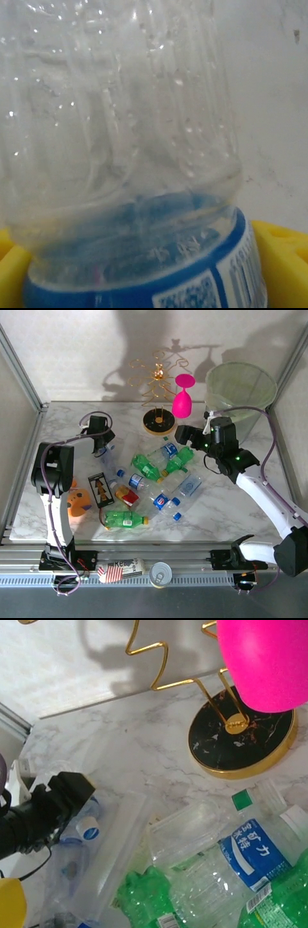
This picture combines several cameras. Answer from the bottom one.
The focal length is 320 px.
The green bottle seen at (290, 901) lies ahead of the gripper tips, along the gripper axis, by 12.4 cm.
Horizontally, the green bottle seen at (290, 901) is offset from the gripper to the right.
